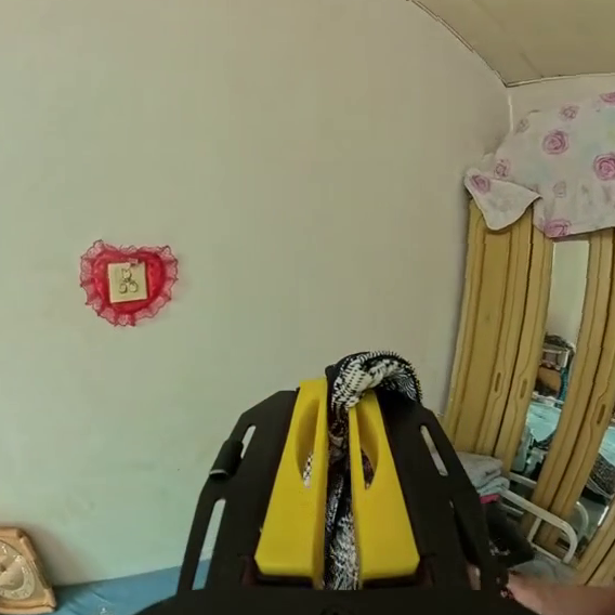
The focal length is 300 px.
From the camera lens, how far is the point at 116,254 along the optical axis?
925 mm

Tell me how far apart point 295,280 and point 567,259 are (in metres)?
1.439

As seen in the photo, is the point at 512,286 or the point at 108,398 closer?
the point at 108,398

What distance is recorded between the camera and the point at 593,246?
1.056 meters

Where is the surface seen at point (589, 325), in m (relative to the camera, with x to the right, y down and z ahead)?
(1.358, -0.013, 1.089)

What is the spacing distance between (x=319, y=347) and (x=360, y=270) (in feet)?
1.296

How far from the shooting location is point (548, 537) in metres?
1.030

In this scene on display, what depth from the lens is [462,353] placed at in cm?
173.0

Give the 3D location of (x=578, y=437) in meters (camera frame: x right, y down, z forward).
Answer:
(1.433, 0.587, 1.081)

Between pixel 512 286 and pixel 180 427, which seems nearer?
pixel 180 427

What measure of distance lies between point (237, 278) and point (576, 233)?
5.115 feet

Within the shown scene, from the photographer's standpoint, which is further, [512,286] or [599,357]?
[512,286]

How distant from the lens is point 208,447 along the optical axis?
1.135 m

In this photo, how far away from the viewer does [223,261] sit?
1106mm

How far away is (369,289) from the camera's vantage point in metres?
1.431

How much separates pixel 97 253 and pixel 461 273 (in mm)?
1846

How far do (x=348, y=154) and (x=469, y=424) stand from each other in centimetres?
169.8

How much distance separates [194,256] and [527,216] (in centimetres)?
159.0

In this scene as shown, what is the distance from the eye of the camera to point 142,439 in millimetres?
1005

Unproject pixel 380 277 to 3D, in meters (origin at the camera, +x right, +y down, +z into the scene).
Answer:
(0.346, -0.151, 1.453)

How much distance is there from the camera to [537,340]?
1345 millimetres
